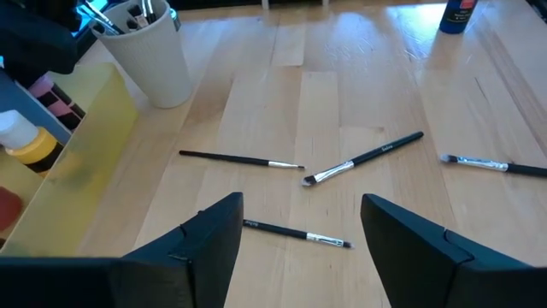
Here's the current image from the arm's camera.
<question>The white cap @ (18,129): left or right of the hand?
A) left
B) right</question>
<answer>A)</answer>
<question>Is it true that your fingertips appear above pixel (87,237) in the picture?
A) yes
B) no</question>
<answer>A)</answer>
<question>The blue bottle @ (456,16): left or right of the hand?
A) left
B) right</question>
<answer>B)</answer>
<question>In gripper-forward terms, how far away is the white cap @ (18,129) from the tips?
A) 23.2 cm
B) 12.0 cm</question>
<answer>B)</answer>
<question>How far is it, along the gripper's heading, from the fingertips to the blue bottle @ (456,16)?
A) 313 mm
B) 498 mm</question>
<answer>A)</answer>
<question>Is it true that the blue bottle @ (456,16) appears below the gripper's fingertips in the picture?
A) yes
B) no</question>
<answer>B)</answer>
